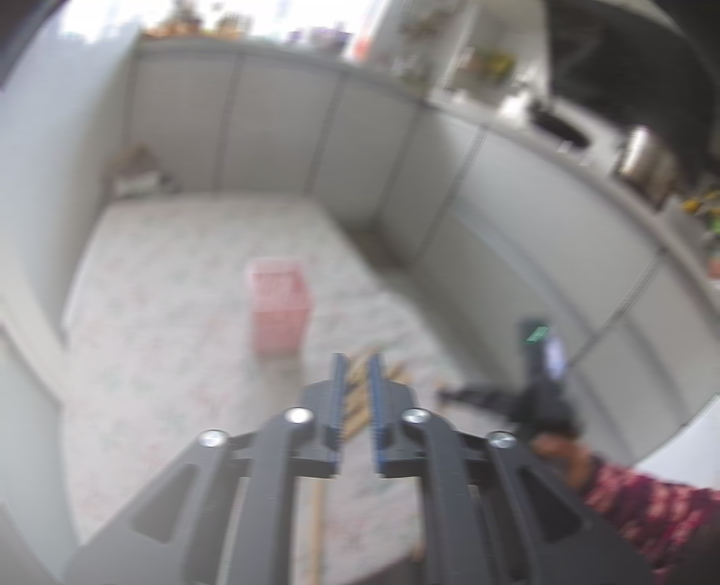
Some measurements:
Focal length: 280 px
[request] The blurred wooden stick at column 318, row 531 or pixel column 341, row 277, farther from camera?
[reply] pixel column 341, row 277
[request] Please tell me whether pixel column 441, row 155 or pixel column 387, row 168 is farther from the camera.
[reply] pixel column 387, row 168
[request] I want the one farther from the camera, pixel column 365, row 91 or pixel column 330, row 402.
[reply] pixel column 365, row 91
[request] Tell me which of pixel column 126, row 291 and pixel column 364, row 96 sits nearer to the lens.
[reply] pixel column 126, row 291
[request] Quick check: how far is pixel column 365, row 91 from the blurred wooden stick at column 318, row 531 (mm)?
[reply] roughly 1257 millimetres
